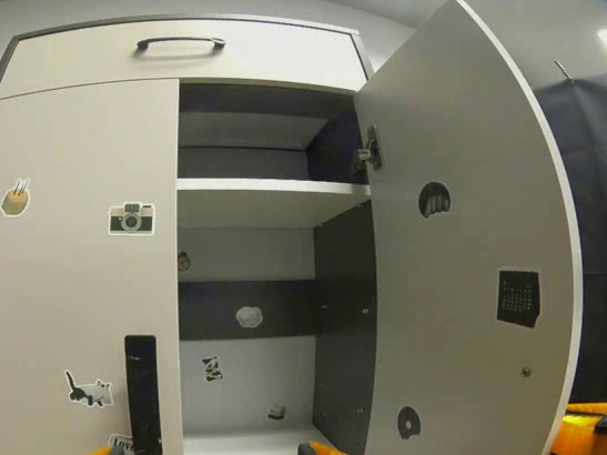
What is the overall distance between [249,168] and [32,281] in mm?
495

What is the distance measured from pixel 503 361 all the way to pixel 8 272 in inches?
18.66

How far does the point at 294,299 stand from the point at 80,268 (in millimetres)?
470

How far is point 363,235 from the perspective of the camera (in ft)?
1.621

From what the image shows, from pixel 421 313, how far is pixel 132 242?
30.8cm

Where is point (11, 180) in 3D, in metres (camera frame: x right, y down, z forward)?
(-0.317, -0.078, 0.304)

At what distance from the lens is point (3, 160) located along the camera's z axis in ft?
1.000

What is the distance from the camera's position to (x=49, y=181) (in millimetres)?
320

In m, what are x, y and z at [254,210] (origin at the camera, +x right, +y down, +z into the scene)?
(-0.072, -0.030, 0.533)

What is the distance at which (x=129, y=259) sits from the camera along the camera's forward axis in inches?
13.03

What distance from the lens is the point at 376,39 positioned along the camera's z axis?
165.3 cm

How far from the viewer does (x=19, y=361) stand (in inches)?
10.41

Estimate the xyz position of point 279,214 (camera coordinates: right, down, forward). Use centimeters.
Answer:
(-3.8, -2.3, 57.1)

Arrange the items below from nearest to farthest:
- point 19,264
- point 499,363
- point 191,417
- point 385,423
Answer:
point 499,363 < point 19,264 < point 385,423 < point 191,417

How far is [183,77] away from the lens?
0.403 m

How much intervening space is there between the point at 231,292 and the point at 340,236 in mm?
253

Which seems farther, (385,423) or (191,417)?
(191,417)

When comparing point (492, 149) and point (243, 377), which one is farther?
point (243, 377)

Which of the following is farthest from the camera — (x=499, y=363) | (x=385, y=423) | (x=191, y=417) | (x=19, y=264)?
(x=191, y=417)

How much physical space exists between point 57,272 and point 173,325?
140 millimetres

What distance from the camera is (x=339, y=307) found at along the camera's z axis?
0.577m

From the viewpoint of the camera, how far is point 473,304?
10.75 inches

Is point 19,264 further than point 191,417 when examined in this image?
No
